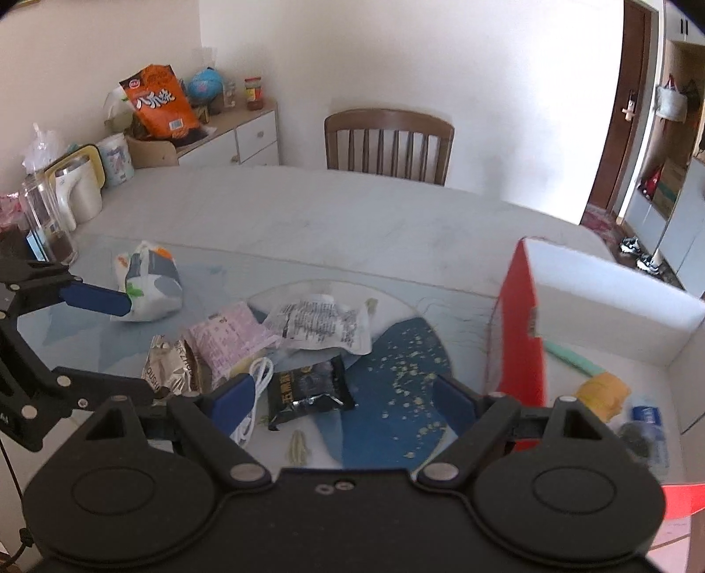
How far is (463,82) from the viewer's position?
899 mm

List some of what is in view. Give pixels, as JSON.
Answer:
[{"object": "door", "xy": [621, 110]}]

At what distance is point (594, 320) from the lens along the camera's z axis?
0.271 meters

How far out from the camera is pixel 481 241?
1.463 ft

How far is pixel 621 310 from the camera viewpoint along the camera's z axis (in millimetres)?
250

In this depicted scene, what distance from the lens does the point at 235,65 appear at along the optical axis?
3.383 ft

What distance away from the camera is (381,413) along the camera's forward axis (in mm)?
258

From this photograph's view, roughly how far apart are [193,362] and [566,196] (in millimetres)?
1358

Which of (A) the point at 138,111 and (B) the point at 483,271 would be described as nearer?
(B) the point at 483,271

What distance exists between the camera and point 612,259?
1.400ft

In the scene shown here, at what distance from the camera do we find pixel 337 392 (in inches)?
9.45

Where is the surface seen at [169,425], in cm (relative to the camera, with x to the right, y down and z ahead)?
(-4.9, 3.4, 7.7)

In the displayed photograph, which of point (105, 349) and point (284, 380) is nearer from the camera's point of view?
point (284, 380)

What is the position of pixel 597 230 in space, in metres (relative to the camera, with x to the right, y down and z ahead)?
(2.033, -0.569, 2.021)

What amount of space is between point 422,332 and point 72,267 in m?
0.561

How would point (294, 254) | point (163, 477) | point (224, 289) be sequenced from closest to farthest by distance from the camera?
point (163, 477)
point (224, 289)
point (294, 254)

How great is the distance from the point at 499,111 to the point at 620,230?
2170 mm

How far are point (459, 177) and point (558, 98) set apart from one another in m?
0.520
